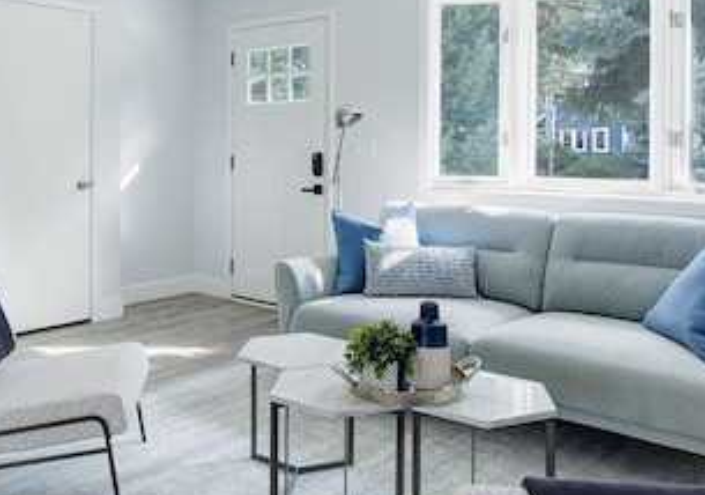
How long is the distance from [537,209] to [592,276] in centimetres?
72

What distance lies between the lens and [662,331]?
10.3ft

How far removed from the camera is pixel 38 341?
14.9 feet

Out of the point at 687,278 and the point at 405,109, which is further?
the point at 405,109

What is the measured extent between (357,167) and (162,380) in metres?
1.86

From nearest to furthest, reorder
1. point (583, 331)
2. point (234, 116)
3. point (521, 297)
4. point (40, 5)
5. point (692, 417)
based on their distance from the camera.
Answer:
point (692, 417)
point (583, 331)
point (521, 297)
point (40, 5)
point (234, 116)

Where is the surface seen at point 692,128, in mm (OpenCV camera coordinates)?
(1683, -606, 3860)

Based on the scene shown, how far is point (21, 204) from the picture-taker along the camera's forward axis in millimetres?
4548

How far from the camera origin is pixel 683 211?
147 inches

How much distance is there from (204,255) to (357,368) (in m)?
3.86

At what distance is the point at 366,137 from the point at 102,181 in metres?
1.78

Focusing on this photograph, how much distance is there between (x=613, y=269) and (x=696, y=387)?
940 millimetres

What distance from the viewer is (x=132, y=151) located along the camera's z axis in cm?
543

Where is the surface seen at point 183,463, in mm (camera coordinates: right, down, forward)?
(-632, 788, 2895)

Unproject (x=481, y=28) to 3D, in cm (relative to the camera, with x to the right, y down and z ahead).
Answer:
(76, -131, 446)

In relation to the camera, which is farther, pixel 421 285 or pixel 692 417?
pixel 421 285

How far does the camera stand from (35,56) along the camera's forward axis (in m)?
4.50

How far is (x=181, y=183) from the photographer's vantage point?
584cm

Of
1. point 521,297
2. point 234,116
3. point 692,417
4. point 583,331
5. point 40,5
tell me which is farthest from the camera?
point 234,116

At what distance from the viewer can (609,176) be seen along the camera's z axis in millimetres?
4136

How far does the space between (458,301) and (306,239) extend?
5.78ft

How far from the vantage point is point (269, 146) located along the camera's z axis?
5.39 m

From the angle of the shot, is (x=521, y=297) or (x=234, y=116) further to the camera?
(x=234, y=116)
